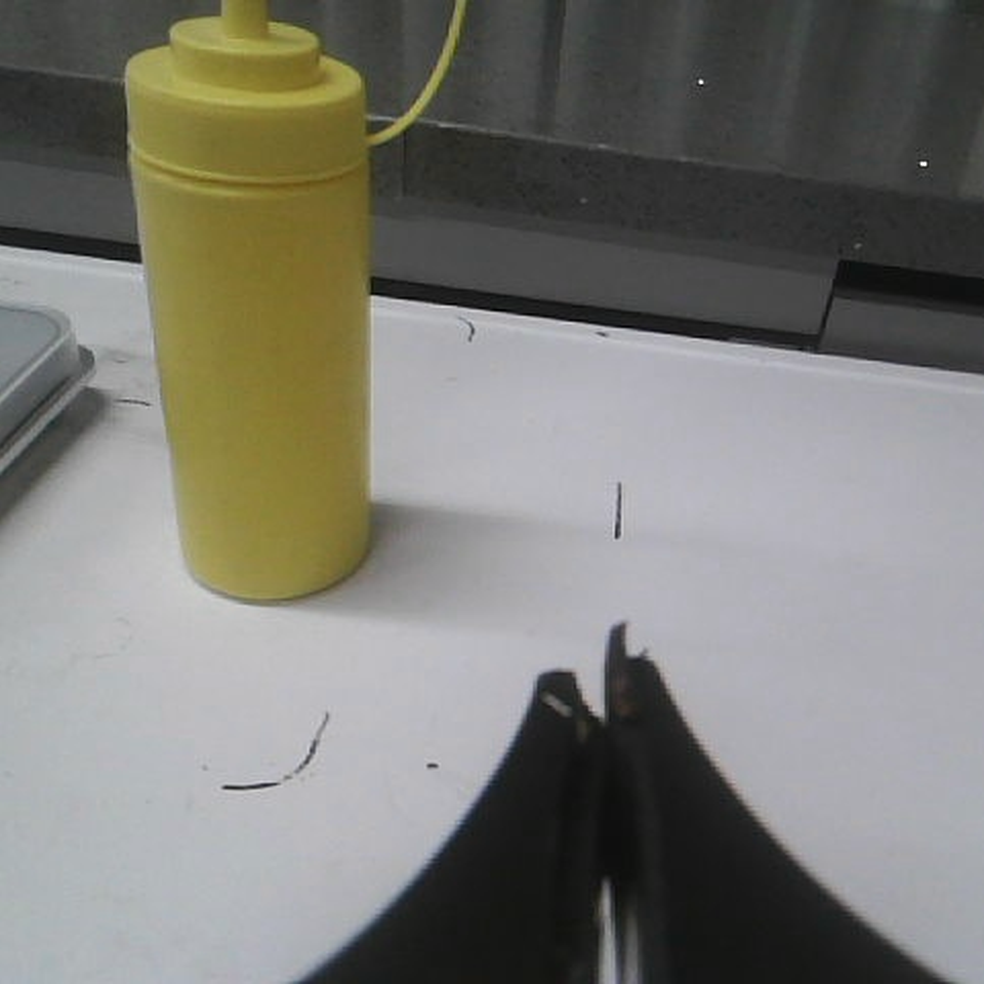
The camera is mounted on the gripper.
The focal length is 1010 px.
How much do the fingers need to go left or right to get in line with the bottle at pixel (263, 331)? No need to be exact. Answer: About 0.09 metres left, I think.
